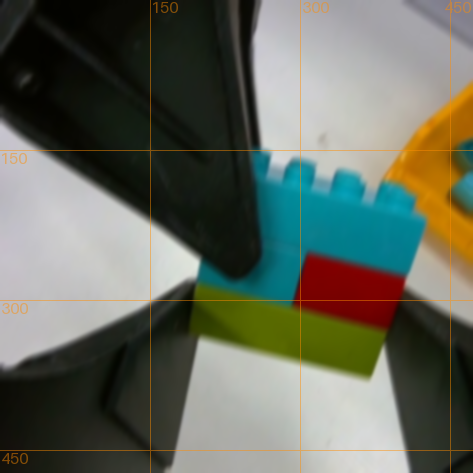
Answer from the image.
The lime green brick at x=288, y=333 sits 25 millimeters from the gripper's fingertips.
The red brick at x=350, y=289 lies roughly 34 millimeters from the fingertips.
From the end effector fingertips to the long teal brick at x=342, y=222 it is 44 millimeters.
